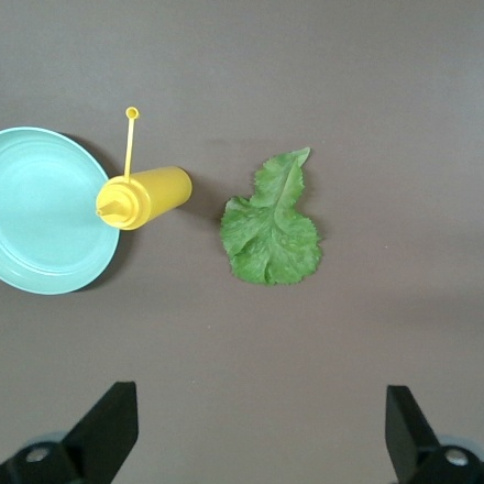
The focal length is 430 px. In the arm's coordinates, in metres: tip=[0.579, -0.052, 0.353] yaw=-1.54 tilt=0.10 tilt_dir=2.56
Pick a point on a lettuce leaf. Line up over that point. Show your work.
Lettuce leaf: at (272, 232)
Spot straight below the gripper: (296, 234)
Error right in the picture ≈ -0.029 m
Error up in the picture ≈ 0.000 m
Picture right, in the arm's axes = (cos(yaw), sin(yaw)) = (cos(-1.54), sin(-1.54)) = (0.031, -1.000)
Picture up, in the arm's axes = (-sin(yaw), cos(yaw)) = (1.000, 0.031)
Move = error right · picture right + error up · picture up = -0.029 · (0.031, -1.000) + 0.000 · (1.000, 0.031) = (-0.001, 0.029) m
Target = tip + move = (0.579, -0.052) + (-0.001, 0.029) = (0.578, -0.023) m
Length of the move = √((-0.001)² + 0.029²) = 0.029 m
Lined up already (within 0.02 m)? 0.029 ≥ 0.02, so no
